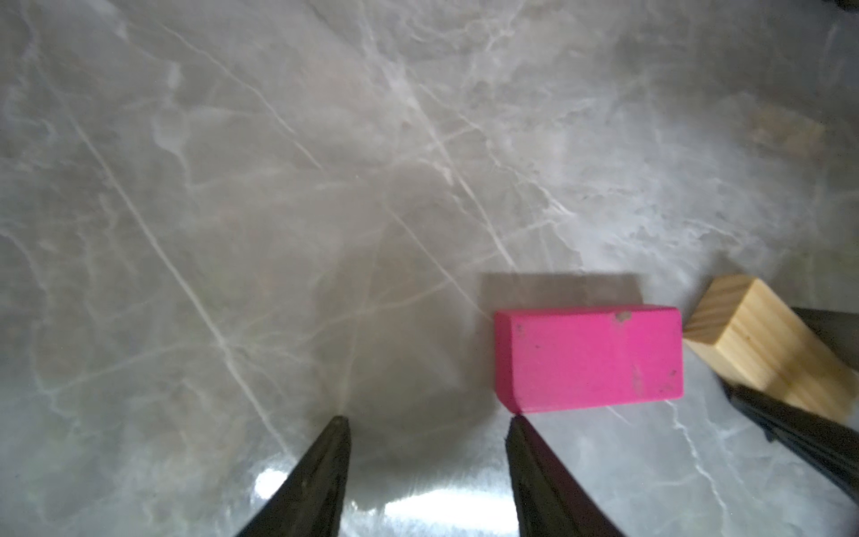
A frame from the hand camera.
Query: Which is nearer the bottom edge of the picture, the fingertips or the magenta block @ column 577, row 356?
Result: the fingertips
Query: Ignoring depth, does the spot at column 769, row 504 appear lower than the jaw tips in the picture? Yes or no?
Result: yes
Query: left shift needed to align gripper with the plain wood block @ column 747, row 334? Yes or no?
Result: no
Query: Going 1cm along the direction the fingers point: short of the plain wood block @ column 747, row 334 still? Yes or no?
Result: yes
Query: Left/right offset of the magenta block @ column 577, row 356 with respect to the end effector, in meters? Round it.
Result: 0.05m right
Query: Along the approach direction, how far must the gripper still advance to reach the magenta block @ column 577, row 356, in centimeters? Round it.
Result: 1cm
